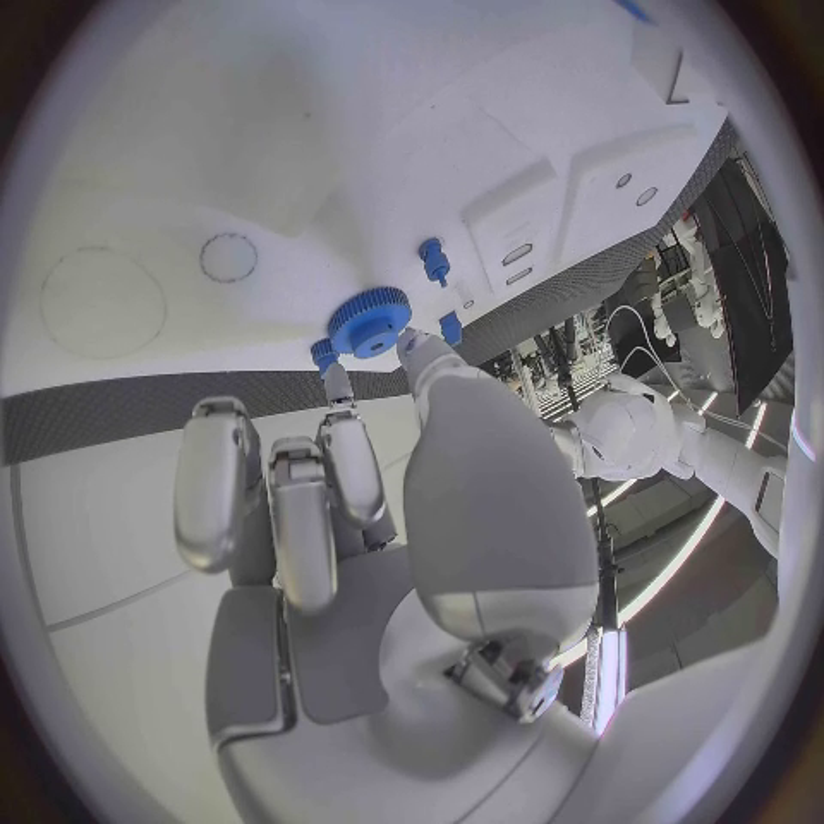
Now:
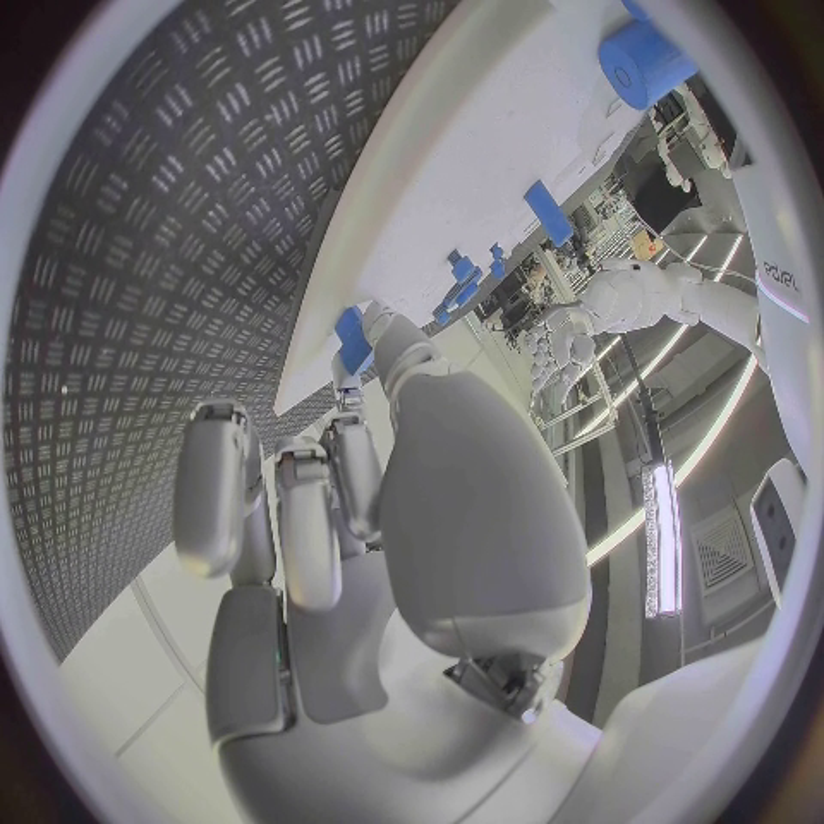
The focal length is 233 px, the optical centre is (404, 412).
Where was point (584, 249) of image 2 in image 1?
[568, 367]
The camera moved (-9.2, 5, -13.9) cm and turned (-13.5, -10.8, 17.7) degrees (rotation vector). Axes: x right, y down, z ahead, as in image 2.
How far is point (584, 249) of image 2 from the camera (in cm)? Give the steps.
In image 1: (568, 367)
Lens distortion: too large to triangulate
Depth ~ 61.1 cm
